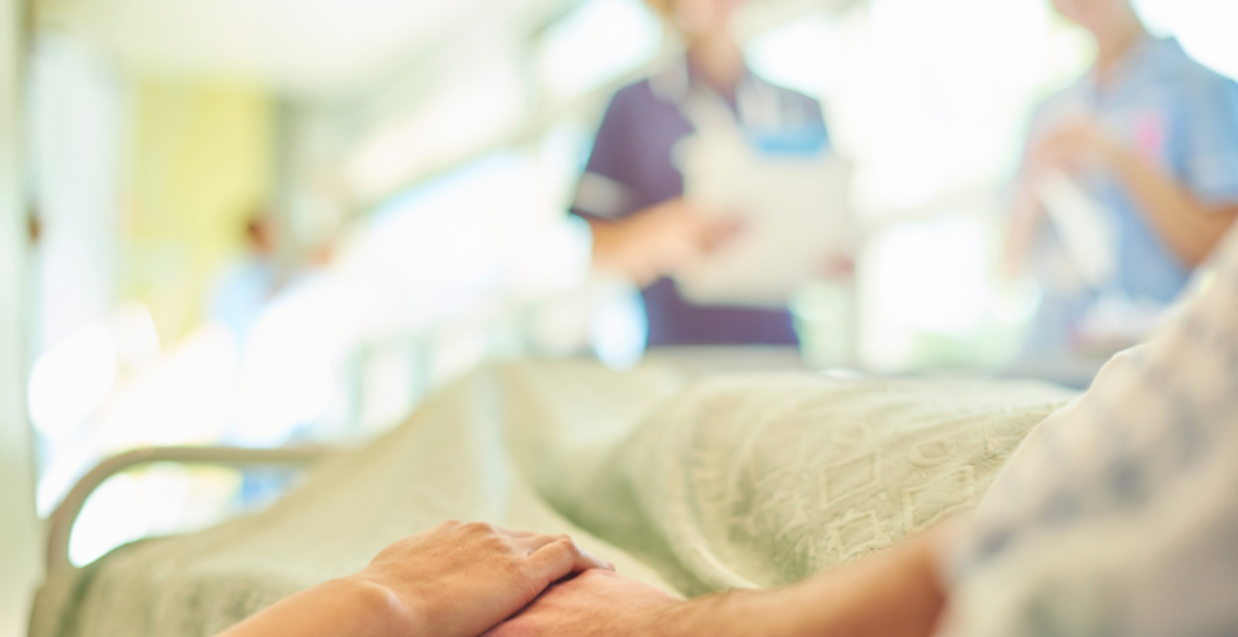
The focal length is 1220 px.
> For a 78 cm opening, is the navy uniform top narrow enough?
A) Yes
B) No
A
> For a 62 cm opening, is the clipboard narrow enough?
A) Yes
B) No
A
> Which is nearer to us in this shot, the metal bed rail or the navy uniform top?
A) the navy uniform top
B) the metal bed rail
B
